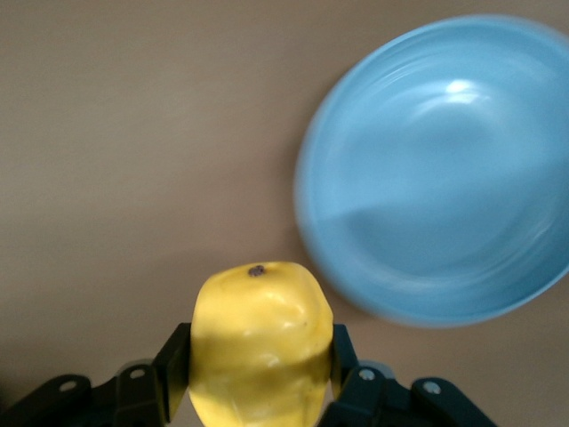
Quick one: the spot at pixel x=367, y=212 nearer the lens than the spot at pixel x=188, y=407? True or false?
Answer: true
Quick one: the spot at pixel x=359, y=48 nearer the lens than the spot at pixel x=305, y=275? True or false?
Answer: false
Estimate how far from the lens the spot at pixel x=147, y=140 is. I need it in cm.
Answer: Roughly 24.4 cm.
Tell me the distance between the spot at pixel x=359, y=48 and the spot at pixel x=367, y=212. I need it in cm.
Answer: It comes to 10.8 cm.
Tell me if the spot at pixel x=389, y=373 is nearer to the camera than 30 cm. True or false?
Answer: true
